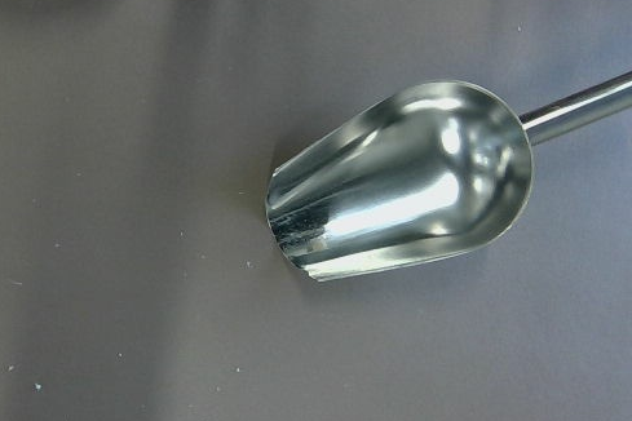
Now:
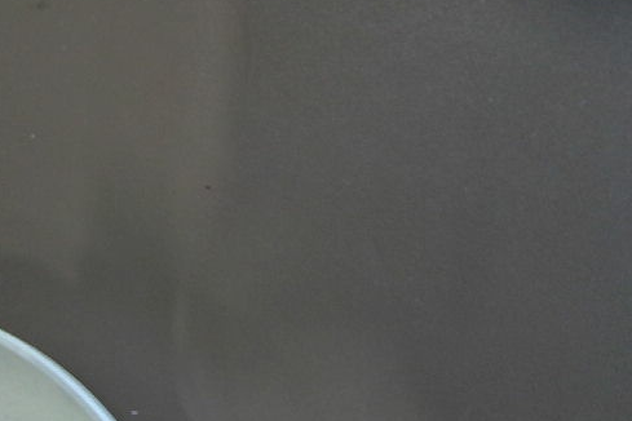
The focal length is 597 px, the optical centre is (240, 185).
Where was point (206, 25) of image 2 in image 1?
out of view
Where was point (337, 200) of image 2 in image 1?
out of view
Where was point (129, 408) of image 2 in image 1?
out of view
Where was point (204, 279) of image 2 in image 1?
out of view
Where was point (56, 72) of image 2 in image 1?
out of view
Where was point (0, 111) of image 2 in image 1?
out of view
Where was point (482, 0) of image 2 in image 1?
out of view
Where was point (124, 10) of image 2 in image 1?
out of view
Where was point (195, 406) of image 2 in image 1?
out of view
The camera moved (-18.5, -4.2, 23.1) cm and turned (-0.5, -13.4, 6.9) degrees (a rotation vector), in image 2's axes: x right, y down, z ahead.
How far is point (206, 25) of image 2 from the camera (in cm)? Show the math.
Same point in image 1: out of view, so can't triangulate
Depth ~ 18.7 cm
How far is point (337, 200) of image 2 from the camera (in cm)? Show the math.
Same point in image 1: out of view, so can't triangulate
Depth ~ 17.6 cm
